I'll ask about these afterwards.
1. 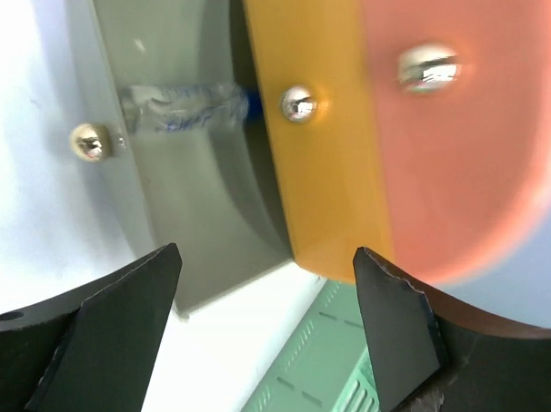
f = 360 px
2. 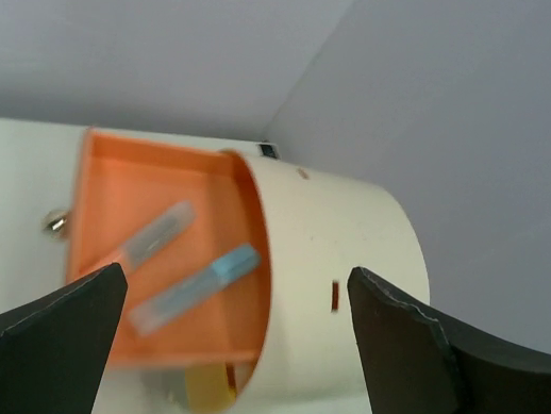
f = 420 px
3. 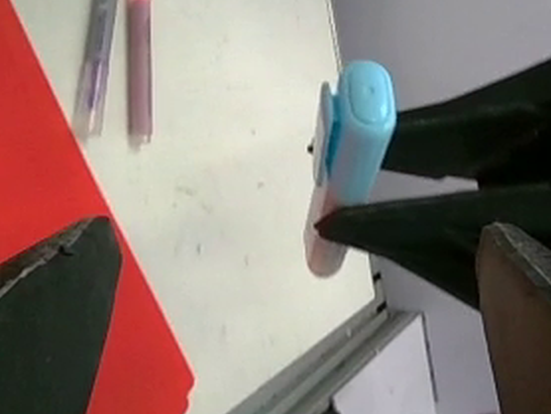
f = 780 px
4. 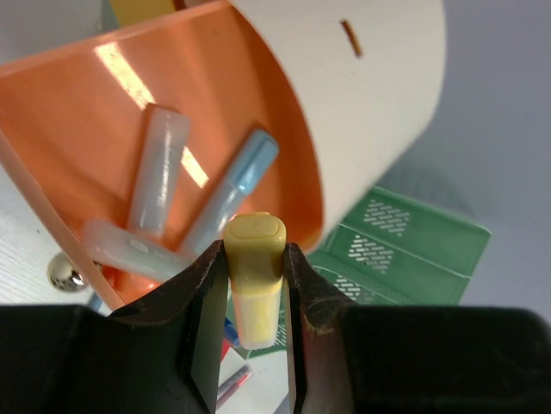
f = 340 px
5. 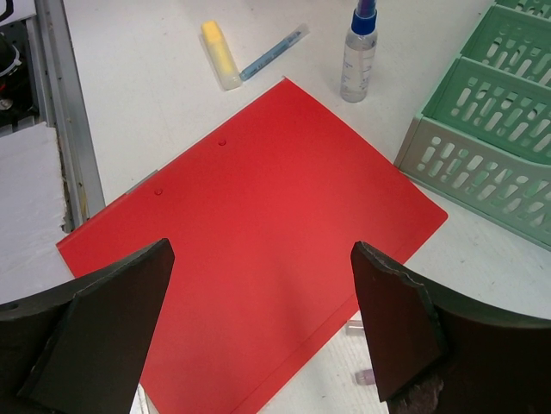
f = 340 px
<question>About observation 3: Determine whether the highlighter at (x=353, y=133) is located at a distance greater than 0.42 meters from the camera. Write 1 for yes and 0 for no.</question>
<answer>0</answer>
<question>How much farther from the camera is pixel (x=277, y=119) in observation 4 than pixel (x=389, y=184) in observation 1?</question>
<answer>0.043 meters</answer>
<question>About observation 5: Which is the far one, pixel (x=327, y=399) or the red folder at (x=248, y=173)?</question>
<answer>the red folder at (x=248, y=173)</answer>
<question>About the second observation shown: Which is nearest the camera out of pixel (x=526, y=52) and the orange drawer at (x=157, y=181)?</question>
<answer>the orange drawer at (x=157, y=181)</answer>
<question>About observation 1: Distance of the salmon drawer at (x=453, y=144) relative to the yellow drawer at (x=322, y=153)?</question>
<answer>approx. 0.079 meters</answer>
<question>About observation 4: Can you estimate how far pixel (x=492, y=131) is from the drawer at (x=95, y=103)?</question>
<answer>approx. 0.455 meters</answer>
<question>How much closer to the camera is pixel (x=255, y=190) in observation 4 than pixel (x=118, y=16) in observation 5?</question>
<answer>0.247 meters</answer>
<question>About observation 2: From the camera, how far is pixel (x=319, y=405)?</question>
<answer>approx. 0.523 meters</answer>
